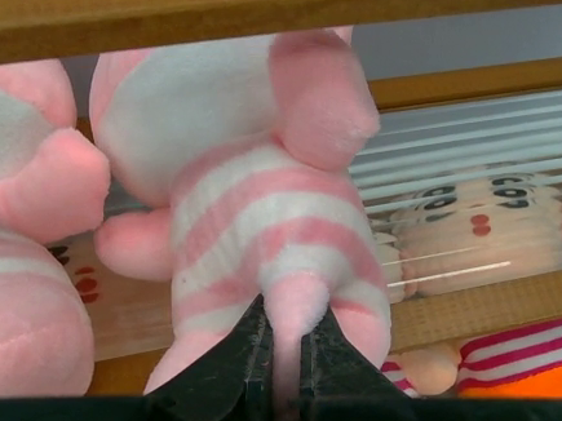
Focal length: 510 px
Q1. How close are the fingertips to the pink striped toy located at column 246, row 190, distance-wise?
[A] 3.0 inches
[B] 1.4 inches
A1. [B] 1.4 inches

